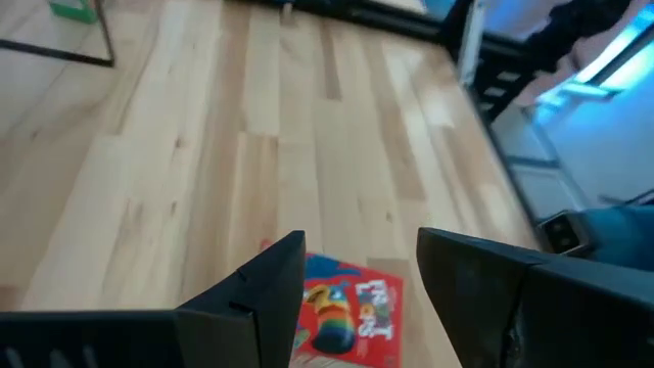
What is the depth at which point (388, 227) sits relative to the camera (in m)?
0.358

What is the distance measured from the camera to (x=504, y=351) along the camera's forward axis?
0.205 feet

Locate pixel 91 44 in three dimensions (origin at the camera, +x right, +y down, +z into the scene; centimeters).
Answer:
(-28.0, -16.7, 38.2)

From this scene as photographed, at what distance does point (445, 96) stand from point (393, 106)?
0.383ft

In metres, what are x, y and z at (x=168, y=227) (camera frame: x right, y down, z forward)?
(-0.142, 0.035, 0.287)

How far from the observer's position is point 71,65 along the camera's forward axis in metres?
0.356

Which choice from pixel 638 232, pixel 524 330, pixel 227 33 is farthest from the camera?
pixel 227 33

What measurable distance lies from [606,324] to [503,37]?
30.36 inches

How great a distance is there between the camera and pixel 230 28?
0.478m

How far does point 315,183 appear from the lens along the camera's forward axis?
362 millimetres

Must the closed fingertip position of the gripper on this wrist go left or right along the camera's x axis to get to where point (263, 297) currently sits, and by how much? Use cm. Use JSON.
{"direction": "left", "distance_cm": 2.3}

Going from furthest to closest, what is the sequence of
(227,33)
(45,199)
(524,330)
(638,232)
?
(227,33), (638,232), (45,199), (524,330)

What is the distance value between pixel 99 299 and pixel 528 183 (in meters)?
2.072

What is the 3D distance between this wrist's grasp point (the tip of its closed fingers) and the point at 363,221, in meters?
0.246

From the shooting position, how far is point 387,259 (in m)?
0.335

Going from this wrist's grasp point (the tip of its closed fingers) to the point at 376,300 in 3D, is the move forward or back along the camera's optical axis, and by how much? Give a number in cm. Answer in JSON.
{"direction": "forward", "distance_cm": 14.7}

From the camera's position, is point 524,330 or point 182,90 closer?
point 524,330

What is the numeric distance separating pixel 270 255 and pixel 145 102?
0.348 metres

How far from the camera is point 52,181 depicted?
0.918 ft

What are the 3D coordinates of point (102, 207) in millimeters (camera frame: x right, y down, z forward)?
(-195, 17, 280)

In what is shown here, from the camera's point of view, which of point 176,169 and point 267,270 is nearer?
point 267,270

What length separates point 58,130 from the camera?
30.9 cm

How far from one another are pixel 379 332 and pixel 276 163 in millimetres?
204

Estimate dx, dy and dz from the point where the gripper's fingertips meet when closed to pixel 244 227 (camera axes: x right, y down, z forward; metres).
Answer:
(-0.090, 0.019, 0.199)

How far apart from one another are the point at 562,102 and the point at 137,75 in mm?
3086

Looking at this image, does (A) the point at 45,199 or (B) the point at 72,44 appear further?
(B) the point at 72,44

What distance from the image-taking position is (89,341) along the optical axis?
0.035 meters
